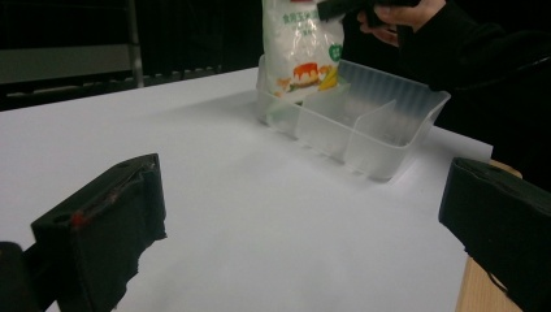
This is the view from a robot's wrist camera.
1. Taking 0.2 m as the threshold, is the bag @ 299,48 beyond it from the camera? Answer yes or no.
yes
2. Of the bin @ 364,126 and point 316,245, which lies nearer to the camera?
point 316,245
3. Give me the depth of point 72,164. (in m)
0.282
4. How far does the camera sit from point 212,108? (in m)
0.444
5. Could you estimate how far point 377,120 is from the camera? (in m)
0.376
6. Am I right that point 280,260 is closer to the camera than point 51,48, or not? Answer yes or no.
yes
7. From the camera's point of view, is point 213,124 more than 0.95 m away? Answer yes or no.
no
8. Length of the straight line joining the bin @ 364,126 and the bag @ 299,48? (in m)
0.136
